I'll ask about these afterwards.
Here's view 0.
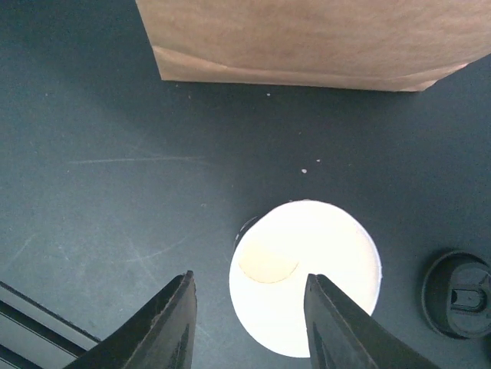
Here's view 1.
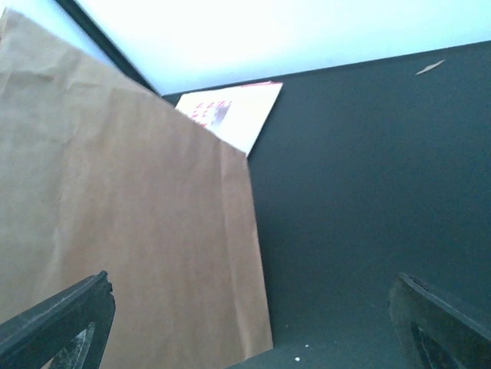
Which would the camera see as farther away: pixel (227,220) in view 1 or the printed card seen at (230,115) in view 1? printed card seen at (230,115) in view 1
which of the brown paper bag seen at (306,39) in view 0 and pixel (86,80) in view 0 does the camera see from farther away pixel (86,80) in view 0
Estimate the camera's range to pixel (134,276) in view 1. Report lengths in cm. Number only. 21.7
